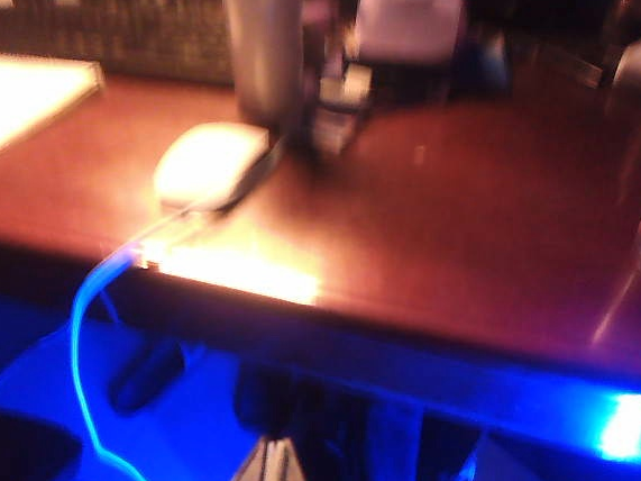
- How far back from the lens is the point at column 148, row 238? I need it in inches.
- 12.6 in, roughly.
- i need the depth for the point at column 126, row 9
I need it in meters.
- It's about 0.625 m away.
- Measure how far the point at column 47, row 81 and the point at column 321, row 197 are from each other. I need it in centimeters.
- About 34.5 cm apart.
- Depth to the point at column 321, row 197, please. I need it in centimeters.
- Around 35.8 cm.
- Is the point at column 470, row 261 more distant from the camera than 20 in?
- No
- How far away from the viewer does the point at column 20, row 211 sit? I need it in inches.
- The point at column 20, row 211 sits about 13.7 in away.
